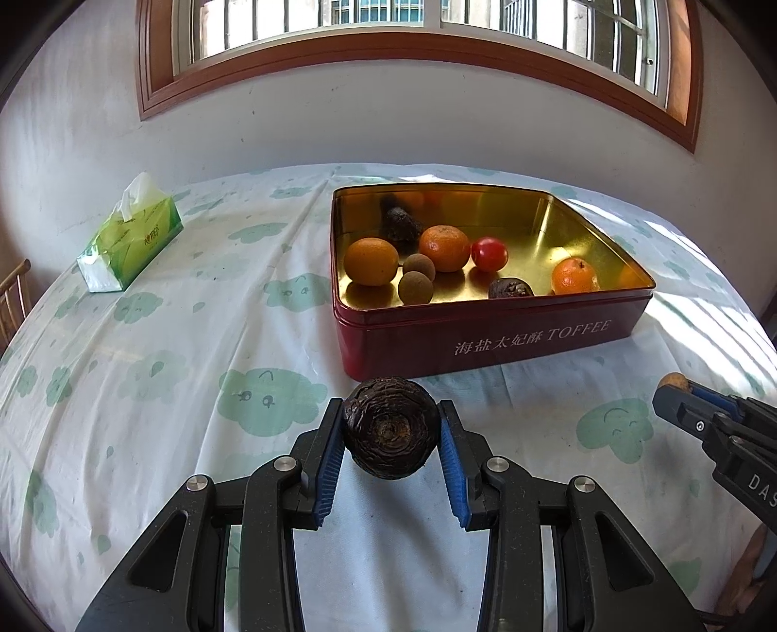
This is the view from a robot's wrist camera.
The photo places the red tomato at (489,253) at a depth of twenty-two centimetres.
By my estimate, the red tin is fourteen centimetres from the camera.
To fit around the dark wrinkled fruit at (392,417), the fingers should spread four centimetres.
The red tomato at (489,253) and the red tin at (462,330) are eleven centimetres apart.
